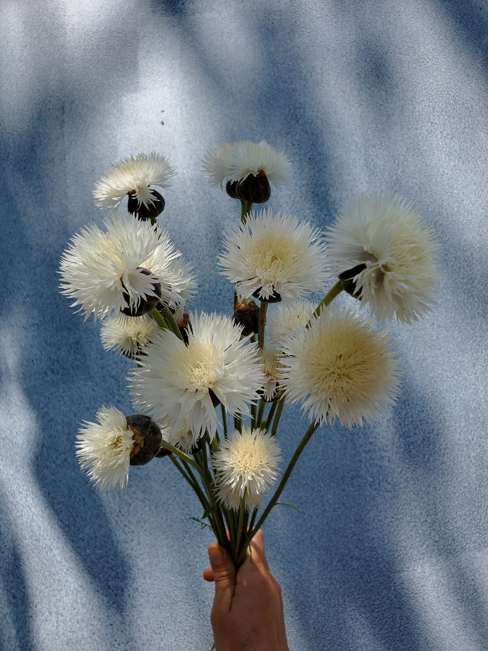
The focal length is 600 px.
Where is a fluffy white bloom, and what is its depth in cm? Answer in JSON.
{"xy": [197, 373], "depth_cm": 39.4}
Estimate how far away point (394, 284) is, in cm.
34.7
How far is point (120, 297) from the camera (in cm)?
37.0
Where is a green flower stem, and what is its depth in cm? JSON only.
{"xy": [278, 489], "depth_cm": 48.3}
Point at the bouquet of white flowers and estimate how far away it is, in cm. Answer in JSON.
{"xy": [235, 355], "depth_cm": 40.8}
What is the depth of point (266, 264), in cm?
40.6
